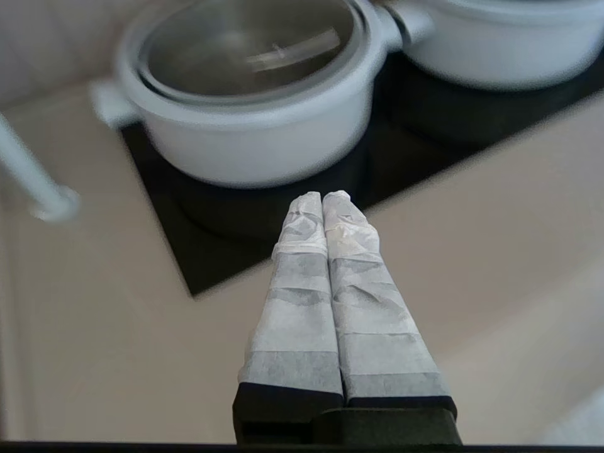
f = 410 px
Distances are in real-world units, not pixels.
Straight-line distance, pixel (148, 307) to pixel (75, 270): 11 centimeters.
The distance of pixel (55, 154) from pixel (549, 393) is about 68 centimeters.
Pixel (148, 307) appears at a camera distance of 44 centimeters.
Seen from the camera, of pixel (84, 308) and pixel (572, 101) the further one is pixel (572, 101).
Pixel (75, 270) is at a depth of 47 centimeters.
